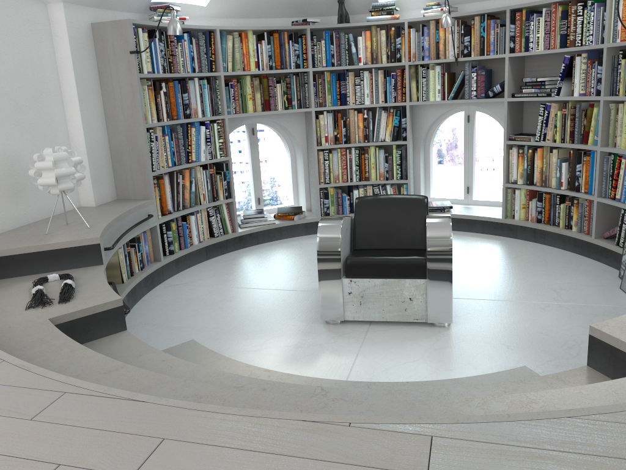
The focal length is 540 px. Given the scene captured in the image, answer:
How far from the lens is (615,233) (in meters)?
4.16

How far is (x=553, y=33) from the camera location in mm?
4410

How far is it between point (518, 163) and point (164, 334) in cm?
337

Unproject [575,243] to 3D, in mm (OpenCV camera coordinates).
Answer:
(2187, 204, 4514)

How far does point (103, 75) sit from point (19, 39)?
0.66 metres

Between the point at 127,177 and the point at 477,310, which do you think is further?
the point at 127,177

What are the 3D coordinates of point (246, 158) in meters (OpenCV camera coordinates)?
(-2.90, -2.61, 23.66)

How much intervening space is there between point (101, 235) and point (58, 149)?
2.01ft

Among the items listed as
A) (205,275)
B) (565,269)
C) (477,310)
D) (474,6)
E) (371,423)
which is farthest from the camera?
(474,6)

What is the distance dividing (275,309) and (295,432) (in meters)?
2.50

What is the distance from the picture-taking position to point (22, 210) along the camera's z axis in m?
3.66

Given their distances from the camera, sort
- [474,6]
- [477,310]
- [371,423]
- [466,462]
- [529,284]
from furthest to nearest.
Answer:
[474,6], [529,284], [477,310], [371,423], [466,462]

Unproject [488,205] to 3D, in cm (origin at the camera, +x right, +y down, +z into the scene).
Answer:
(183, -13, 564)

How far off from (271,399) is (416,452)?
0.66m

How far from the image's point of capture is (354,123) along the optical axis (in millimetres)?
5478

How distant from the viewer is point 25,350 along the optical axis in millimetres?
2190

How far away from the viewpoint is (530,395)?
1674 mm

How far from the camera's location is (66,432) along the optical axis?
1.34 m

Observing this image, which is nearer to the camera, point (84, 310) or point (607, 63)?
point (84, 310)

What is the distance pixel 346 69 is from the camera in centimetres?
547

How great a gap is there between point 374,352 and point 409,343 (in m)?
0.23

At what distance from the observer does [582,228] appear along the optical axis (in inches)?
177

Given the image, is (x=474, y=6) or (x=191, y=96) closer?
(x=191, y=96)
